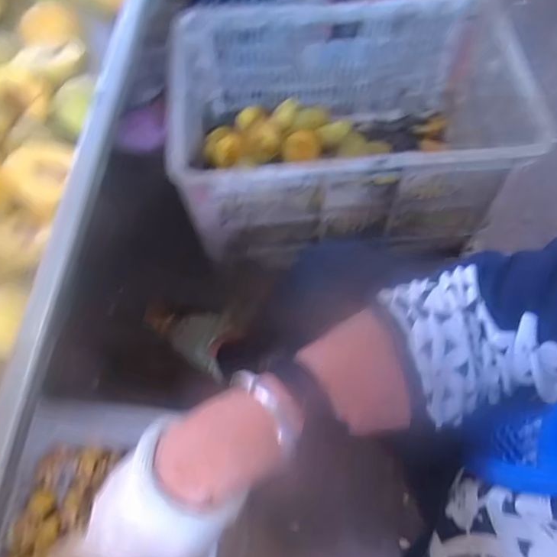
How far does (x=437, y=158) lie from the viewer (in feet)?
1.970

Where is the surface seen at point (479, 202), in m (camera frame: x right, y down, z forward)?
(0.317, -0.117, 0.712)

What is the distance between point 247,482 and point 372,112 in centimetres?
84.4

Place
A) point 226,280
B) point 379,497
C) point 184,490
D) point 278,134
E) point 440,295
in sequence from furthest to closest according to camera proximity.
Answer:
1. point 226,280
2. point 278,134
3. point 379,497
4. point 440,295
5. point 184,490

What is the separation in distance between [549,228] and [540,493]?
2.667 feet

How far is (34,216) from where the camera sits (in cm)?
40.3

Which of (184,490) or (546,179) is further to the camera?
(546,179)

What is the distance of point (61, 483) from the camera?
67.4 cm

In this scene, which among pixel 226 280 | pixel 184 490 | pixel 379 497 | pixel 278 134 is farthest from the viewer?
pixel 226 280

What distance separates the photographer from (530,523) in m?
0.223

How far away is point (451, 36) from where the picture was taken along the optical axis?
2.587 ft

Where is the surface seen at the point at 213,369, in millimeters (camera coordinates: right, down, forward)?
(-101, 145, 699)

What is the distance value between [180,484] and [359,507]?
0.514 metres

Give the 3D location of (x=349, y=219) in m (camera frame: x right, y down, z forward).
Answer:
(0.114, -0.090, 0.723)

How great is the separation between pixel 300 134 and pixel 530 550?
708mm

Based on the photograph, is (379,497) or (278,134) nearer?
(379,497)

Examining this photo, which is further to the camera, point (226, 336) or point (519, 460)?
point (226, 336)

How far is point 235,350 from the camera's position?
0.719 m

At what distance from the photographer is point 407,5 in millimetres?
735

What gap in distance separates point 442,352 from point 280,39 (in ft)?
2.226

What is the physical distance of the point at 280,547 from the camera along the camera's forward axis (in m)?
0.636

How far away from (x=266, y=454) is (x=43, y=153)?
352 millimetres

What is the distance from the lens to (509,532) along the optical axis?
0.773ft
